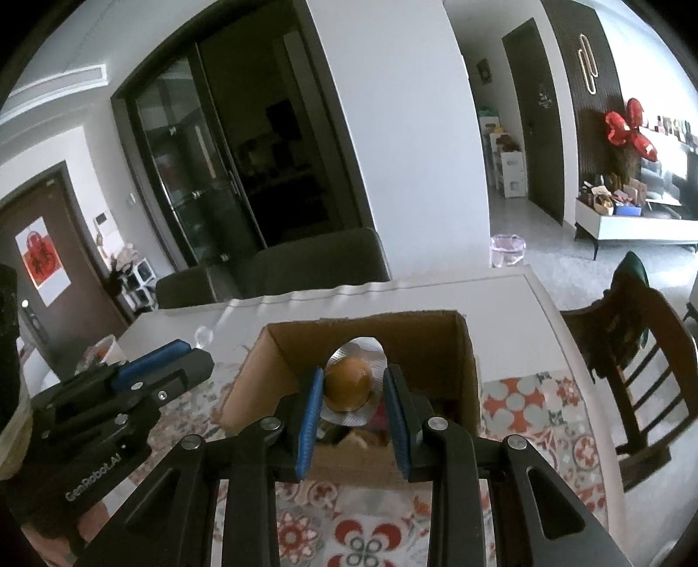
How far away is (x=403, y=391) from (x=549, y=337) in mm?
398

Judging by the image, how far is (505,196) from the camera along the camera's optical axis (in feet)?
9.31

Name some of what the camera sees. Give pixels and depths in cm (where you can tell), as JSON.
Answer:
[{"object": "open box", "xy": [418, 344], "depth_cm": 28.9}, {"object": "small cup", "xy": [102, 348]}, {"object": "wooden chair", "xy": [633, 344]}, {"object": "clear blister pack", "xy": [349, 383]}, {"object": "patterned tile cloth", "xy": [522, 401], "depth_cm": 29.3}]

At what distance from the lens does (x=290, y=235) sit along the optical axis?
1.65 metres

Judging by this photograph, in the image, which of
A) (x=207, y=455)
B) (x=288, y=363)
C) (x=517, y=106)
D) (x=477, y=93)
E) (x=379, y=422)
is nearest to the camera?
(x=207, y=455)

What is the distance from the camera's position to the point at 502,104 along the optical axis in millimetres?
2415

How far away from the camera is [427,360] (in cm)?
30.2

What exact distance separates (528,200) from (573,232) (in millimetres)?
1087

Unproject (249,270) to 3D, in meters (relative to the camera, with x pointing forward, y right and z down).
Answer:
(1.791, -0.732, -0.213)

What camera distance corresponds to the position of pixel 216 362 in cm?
53.6

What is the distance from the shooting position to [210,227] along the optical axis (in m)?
1.63

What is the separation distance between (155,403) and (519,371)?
41.2 cm

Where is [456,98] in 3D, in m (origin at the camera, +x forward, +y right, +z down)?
(0.873, 0.456, -0.888)

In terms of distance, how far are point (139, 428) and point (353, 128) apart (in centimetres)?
128.0

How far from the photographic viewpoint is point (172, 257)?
169.2 centimetres

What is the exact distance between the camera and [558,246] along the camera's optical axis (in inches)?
69.50

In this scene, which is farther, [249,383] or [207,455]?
[249,383]
